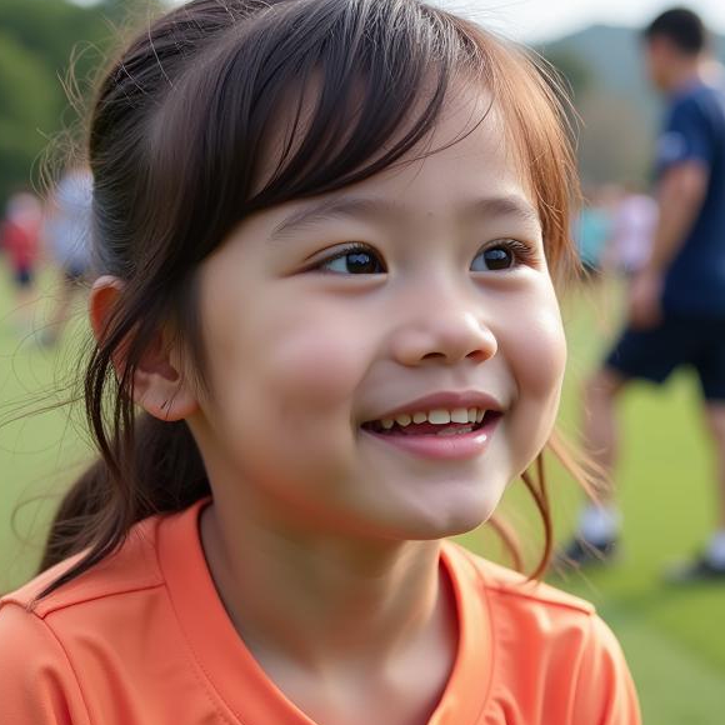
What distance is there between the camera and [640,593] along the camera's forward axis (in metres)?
5.02

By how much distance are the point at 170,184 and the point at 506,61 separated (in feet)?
1.34

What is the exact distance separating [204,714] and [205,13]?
0.78 metres

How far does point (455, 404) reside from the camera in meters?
1.23

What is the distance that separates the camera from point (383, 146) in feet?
4.10

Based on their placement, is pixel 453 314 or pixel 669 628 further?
pixel 669 628

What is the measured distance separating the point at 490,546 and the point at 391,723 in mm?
3347

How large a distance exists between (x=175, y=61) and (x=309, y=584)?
1.98ft

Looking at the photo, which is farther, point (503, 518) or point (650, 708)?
point (650, 708)

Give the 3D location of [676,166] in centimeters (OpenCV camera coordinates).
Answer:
(131, -81, 520)

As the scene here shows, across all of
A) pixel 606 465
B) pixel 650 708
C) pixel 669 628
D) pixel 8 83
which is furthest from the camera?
pixel 8 83

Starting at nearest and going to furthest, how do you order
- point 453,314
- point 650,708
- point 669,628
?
1. point 453,314
2. point 650,708
3. point 669,628

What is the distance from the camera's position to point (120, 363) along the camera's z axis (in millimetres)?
1429

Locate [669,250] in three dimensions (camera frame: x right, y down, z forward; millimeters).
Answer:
(1291, -468, 5230)

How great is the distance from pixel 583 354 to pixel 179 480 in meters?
11.3

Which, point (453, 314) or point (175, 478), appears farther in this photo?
point (175, 478)

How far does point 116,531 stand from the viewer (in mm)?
1481

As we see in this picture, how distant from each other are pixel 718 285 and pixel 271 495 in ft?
13.6

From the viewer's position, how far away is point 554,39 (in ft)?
8.53

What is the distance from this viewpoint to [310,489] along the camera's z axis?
124cm

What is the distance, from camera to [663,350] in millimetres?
5287

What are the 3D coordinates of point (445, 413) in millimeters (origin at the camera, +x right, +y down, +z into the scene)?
(83, 51, 1232)

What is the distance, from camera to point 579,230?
1.71m
